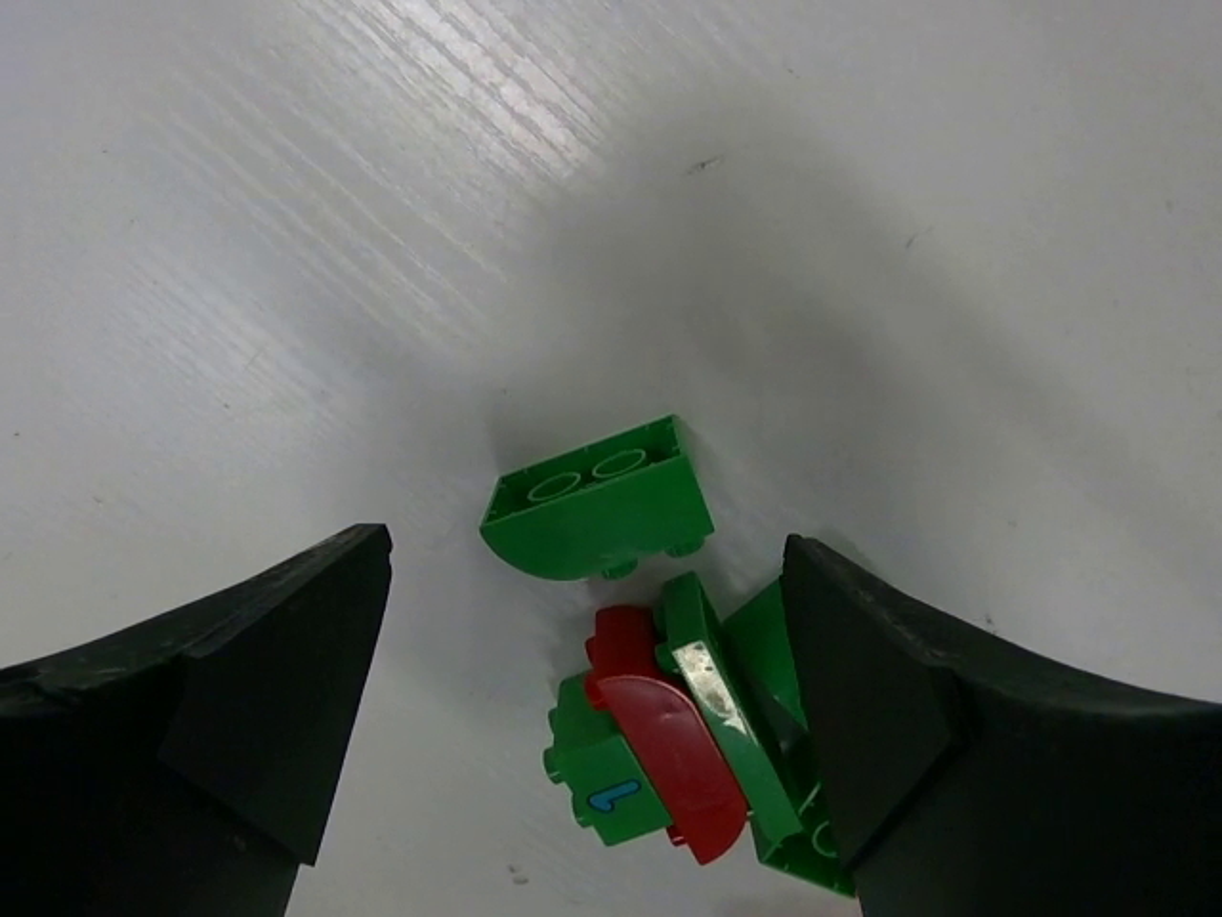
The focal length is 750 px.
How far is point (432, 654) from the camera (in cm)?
20.6
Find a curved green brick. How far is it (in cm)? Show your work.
Pixel: (596, 501)
Endpoints: (493, 551), (696, 478)
Size in the image = √((696 - 493)² + (551 - 478)²) = 216 px
Physical size ≈ 4.6 cm
Distance from the camera = focal length · physical size / size in the image = 750 · 4.6 / 216 = 16.0 cm
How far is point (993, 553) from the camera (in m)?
0.196
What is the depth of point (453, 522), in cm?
19.3
